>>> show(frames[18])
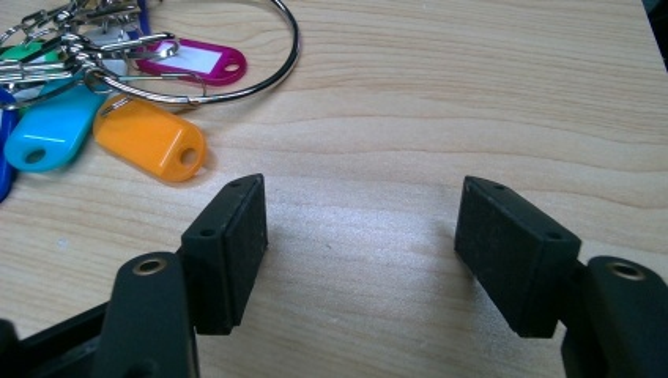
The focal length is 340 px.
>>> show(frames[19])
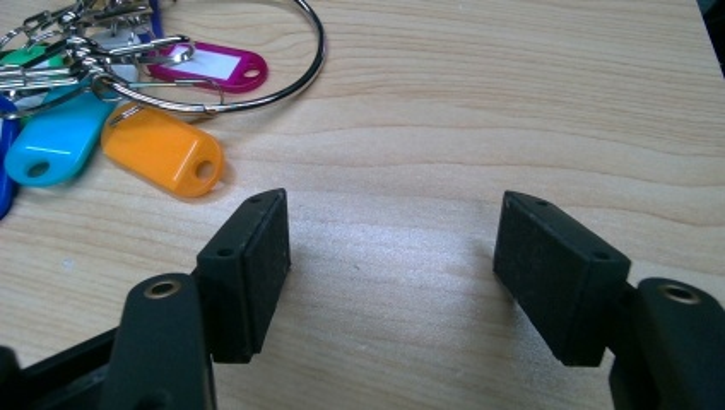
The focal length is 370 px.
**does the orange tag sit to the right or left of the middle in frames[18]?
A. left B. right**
A.

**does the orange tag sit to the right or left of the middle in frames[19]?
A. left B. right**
A.

